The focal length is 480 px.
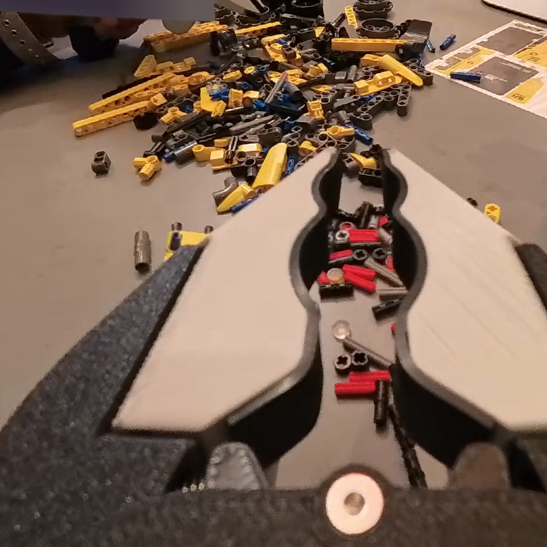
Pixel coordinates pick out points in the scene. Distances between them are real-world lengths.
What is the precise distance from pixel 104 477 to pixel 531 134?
0.299 m

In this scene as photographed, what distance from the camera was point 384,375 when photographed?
0.191 metres

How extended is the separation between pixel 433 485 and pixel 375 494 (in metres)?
0.125

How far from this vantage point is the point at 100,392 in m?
0.077

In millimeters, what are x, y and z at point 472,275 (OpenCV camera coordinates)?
(37, 1, 84)

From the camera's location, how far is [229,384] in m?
0.075

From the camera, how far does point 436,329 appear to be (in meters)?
0.077

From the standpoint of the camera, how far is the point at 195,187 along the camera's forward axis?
30.0 cm

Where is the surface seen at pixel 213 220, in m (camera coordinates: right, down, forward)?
(-0.031, -0.031, 0.277)

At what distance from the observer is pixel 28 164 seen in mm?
348

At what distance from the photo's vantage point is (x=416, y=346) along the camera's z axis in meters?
0.075

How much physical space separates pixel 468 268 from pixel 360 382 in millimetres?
113

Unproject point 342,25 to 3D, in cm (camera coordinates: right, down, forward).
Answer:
(6.5, -23.7, 42.7)

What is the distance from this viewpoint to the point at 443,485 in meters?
0.165

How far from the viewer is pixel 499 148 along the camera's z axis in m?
0.271
